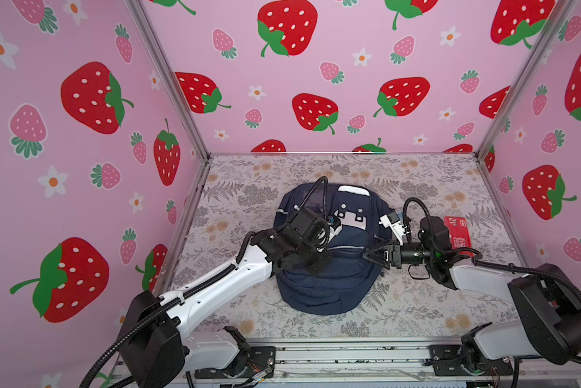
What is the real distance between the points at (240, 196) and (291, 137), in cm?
31.7
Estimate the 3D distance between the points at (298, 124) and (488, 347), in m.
0.927
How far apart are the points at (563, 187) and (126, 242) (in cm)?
124.0
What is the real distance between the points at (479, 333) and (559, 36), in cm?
87.5
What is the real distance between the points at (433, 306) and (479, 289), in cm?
29.2
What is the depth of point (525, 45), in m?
0.933
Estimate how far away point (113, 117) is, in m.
0.756
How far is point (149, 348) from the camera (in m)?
0.404
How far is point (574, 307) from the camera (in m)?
0.455
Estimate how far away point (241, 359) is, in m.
0.655
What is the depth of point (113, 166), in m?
0.747
